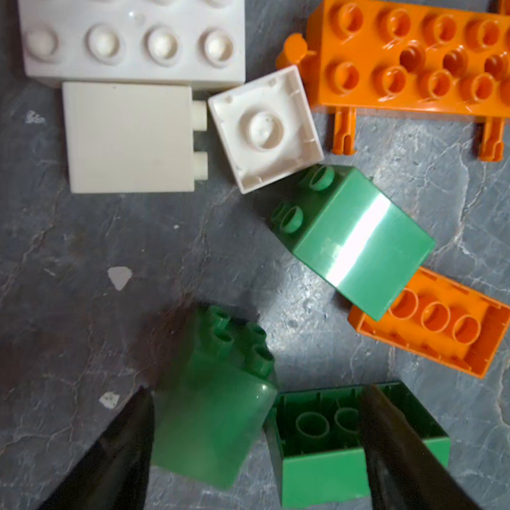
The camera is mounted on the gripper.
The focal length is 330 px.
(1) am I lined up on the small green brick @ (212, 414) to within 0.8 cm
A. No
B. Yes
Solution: A. No
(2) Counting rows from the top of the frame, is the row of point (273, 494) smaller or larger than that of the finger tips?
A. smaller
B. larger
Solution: B. larger
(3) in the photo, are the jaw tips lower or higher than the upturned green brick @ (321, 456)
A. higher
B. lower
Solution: A. higher
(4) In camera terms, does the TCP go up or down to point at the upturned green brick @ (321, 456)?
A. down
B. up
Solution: A. down
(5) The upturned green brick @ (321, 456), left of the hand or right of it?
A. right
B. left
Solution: A. right
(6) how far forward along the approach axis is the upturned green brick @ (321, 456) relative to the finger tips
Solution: 0.6 cm
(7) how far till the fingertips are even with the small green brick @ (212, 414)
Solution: 0.6 cm
